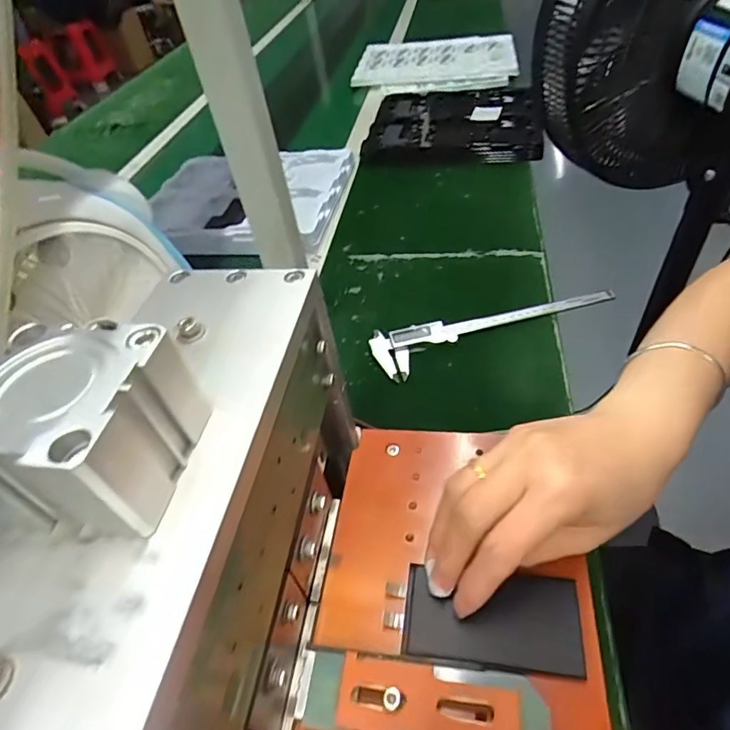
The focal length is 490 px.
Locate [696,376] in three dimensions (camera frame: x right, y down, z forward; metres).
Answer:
(0.193, 0.007, 0.273)

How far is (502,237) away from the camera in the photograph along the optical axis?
79.5cm

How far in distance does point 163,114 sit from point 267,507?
1412 mm

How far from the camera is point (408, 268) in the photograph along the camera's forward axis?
2.126 feet

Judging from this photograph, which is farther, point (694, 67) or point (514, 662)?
point (694, 67)

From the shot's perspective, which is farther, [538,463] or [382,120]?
[382,120]

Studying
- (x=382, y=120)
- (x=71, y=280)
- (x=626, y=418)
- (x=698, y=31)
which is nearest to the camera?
(x=626, y=418)

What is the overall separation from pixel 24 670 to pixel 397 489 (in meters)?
0.202

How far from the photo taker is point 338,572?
269 mm

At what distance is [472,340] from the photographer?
53.8cm

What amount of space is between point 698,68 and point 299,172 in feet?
1.846

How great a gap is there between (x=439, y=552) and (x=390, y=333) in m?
0.324

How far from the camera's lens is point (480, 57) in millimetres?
1206

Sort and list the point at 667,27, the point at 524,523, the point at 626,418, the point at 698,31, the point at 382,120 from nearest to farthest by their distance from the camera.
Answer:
the point at 524,523 → the point at 626,418 → the point at 698,31 → the point at 667,27 → the point at 382,120

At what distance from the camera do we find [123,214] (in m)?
0.405

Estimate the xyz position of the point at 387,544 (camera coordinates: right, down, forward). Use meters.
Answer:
(0.013, 0.102, 0.275)

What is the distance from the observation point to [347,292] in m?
0.626

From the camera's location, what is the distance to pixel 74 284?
0.367 m

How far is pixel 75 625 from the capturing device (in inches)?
5.38

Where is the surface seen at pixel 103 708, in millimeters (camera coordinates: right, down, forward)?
(-63, 84, 122)

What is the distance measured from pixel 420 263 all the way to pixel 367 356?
181 millimetres

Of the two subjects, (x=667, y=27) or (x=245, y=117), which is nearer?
(x=245, y=117)
